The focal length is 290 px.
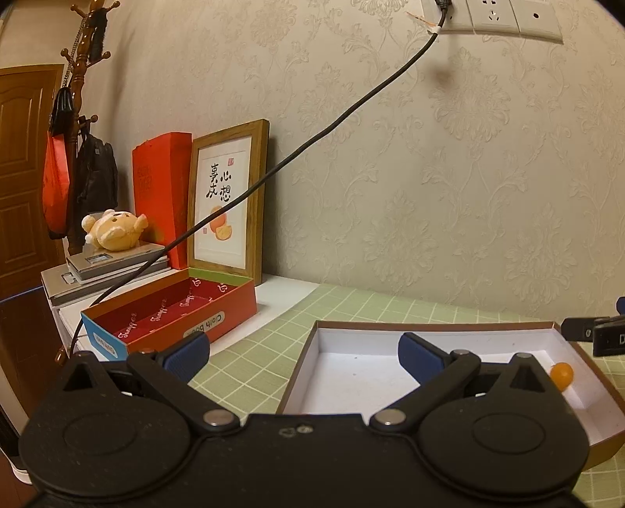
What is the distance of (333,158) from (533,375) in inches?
20.49

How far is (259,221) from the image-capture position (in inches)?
22.93

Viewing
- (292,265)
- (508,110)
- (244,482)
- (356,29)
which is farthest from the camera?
(292,265)

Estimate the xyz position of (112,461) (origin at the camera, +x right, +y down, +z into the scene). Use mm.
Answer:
(-38, 39, 37)

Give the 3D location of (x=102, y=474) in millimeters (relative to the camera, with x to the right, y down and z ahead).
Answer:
(-39, 40, 33)

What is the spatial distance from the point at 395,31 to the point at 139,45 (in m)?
1.085

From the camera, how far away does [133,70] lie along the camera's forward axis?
85.6cm

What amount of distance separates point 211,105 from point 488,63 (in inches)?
25.89

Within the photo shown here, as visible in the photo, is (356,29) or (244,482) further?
(356,29)

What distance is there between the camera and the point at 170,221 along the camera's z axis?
70.3 centimetres

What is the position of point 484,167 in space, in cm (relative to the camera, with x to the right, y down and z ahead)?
(28.8, -15.7, 39.2)

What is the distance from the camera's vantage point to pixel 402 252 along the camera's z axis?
509mm

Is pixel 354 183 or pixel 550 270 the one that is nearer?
pixel 550 270

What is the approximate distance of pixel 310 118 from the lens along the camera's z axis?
0.533 m

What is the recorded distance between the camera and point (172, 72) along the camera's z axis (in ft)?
2.367

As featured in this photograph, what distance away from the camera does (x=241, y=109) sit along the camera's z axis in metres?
0.614

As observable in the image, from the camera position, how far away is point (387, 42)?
0.404 meters

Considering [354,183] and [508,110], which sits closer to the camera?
[508,110]

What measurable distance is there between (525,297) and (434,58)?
44.2 cm

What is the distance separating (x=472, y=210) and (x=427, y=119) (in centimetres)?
17.1

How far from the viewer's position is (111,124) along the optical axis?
40.87 inches

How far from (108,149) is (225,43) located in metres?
0.666

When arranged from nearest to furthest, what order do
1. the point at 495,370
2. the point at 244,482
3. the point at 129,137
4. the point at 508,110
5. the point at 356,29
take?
the point at 244,482 → the point at 495,370 → the point at 508,110 → the point at 356,29 → the point at 129,137
